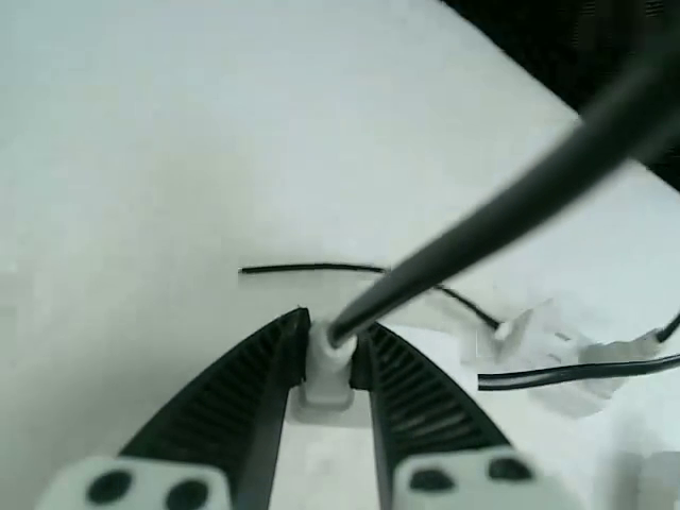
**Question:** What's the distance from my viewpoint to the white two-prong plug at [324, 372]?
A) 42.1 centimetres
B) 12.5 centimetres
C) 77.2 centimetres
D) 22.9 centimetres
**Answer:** B)

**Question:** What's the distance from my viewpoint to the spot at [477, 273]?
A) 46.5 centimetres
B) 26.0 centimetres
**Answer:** B)

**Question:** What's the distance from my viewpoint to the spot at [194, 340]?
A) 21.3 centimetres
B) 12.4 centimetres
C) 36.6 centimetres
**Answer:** A)

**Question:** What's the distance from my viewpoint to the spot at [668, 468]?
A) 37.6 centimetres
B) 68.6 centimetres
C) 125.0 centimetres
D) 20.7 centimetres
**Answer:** D)

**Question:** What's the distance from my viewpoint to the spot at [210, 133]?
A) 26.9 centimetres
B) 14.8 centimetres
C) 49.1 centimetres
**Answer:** A)

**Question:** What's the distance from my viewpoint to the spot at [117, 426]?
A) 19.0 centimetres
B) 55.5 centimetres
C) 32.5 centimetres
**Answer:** A)

